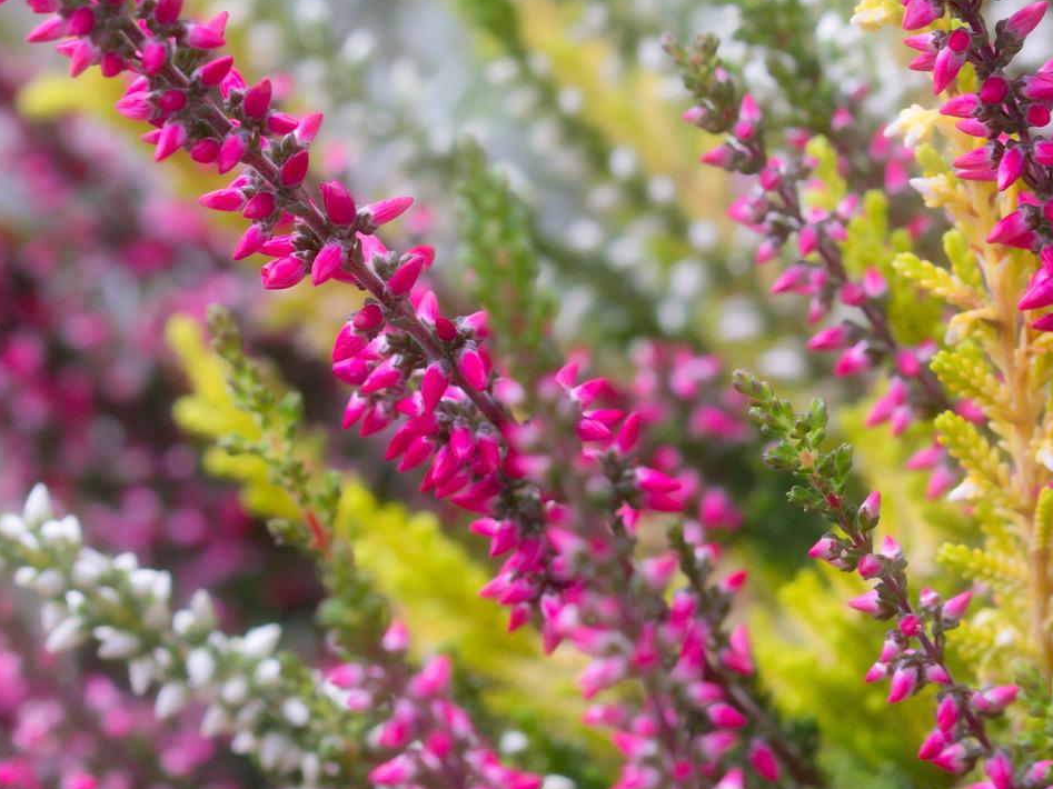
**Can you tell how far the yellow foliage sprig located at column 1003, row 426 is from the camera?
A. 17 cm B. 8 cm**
A

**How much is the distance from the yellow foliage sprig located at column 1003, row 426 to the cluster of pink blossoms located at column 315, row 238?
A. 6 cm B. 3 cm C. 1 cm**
A

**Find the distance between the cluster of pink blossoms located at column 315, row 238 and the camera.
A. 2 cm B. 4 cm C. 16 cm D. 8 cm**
C

